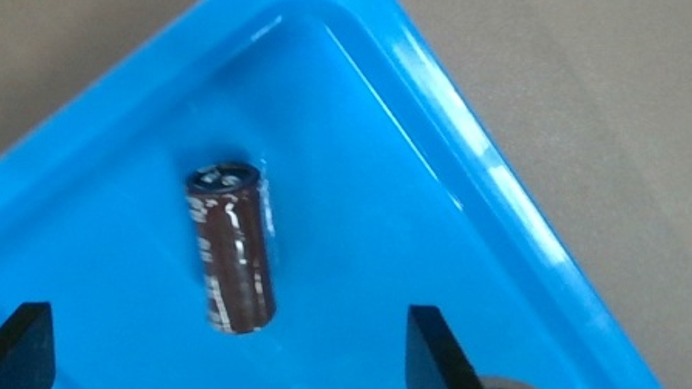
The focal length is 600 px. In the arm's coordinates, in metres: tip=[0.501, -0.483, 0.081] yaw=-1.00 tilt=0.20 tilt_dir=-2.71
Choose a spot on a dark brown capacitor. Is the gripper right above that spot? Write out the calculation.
Dark brown capacitor: pixel (230, 249)
Spot straight below the gripper: (243, 234)
Offset right in the image ~ -0.005 m
Offset up in the image ~ -0.005 m
Image right, in the arm's axes = (cos(yaw), sin(yaw)) = (cos(-1.00), sin(-1.00)) = (0.540, -0.841)
Image up, in the arm's axes = (-sin(yaw), cos(yaw)) = (0.841, 0.540)
Move = offset right * image right + offset up * image up = -0.005 * (0.540, -0.841) + (-0.005) * (0.841, 0.540) = (-0.007, 0.002) m
New position = tip + move = (0.501, -0.483) + (-0.007, 0.002) = (0.494, -0.481) m
Length of the move = sqrt((-0.007)**2 + 0.002**2) = 0.007 m
Lined up (within 0.02 m)? 0.007 < 0.02, so yes
